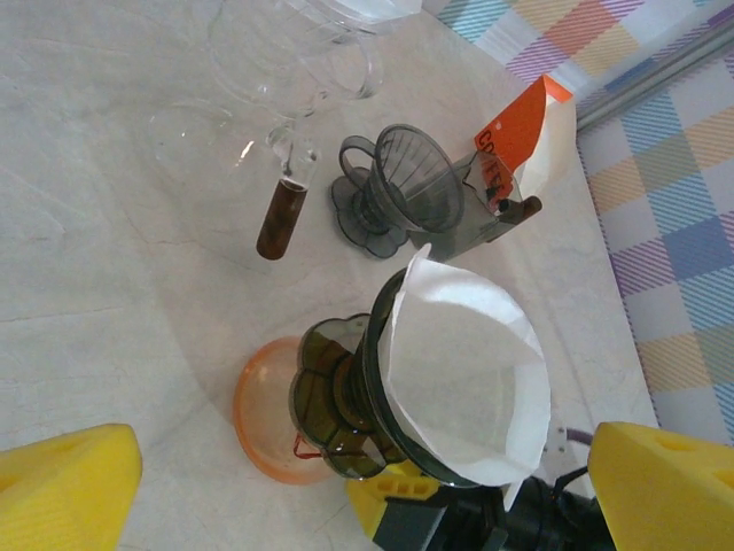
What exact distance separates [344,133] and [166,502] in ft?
1.209

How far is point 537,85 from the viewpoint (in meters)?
0.551

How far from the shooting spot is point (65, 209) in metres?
0.285

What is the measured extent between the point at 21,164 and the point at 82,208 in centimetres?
4.1

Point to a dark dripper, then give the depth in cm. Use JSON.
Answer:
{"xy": [344, 403], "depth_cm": 23.4}

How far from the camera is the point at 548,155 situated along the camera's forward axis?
55.7 centimetres

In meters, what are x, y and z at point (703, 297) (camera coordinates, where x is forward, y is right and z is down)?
(0.735, 0.566, 0.034)

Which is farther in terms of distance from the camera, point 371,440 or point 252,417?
point 252,417

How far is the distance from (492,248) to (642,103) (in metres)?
0.562

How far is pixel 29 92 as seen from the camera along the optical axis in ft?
0.968

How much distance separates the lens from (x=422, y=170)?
435mm

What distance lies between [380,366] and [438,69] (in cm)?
58.8

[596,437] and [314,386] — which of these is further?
[314,386]

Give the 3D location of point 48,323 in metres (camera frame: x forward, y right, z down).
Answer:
(0.260, -0.182, 0.027)

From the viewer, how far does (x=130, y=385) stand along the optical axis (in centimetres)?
27.5

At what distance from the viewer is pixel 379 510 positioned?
0.924 ft

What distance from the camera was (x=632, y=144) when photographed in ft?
2.854

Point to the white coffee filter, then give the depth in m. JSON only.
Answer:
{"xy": [465, 369], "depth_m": 0.194}

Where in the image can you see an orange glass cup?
[264, 420]
